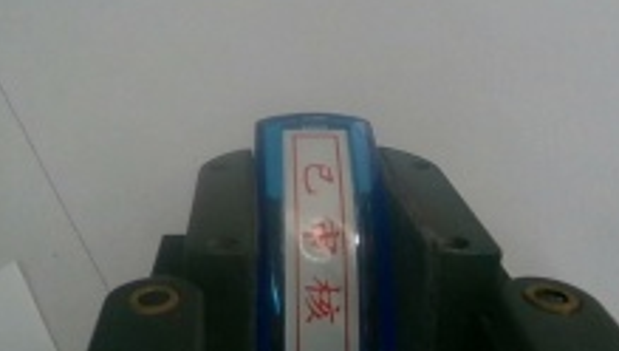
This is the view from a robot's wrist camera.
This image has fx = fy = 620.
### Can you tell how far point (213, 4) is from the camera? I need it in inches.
8.0 inches

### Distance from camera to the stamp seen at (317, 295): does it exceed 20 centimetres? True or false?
False

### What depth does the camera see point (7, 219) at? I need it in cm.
16.6 centimetres

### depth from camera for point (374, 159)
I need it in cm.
9.3 centimetres

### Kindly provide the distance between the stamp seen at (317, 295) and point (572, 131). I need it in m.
0.144 metres

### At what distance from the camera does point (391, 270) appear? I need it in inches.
3.5 inches

